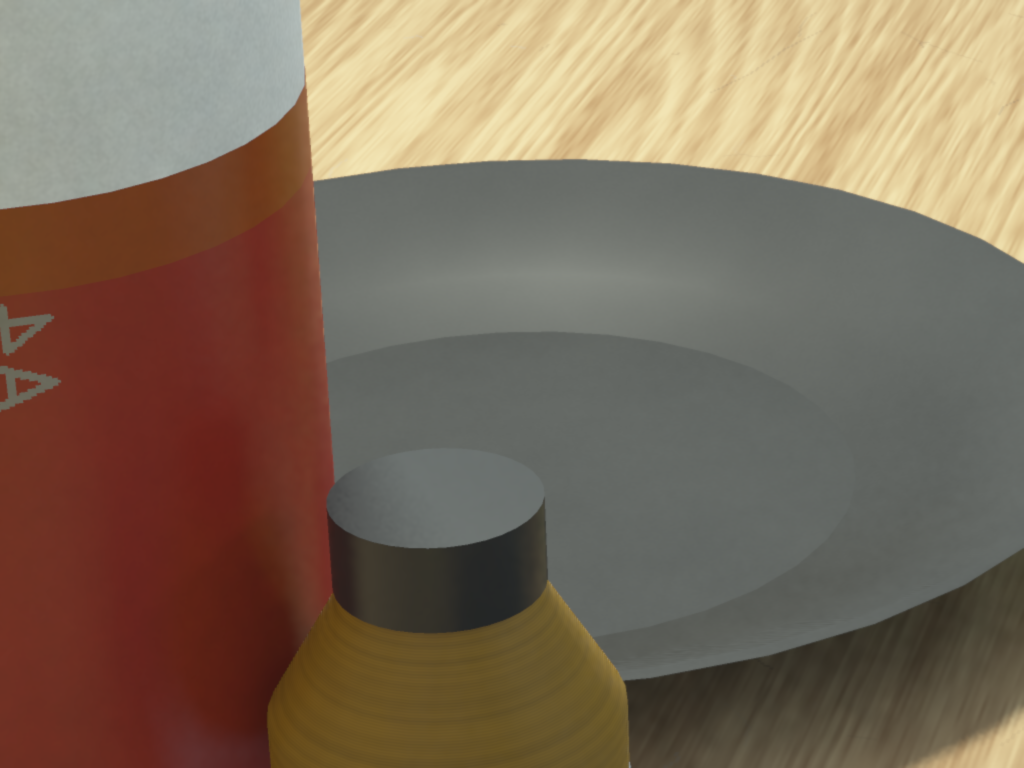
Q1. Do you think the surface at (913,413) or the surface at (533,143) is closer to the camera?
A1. The surface at (913,413)

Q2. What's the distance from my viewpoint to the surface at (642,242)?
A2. 788 mm

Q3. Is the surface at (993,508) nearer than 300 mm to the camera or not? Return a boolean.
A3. False

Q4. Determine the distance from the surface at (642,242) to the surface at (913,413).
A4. 98 mm

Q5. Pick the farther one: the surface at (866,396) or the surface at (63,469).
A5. The surface at (866,396)

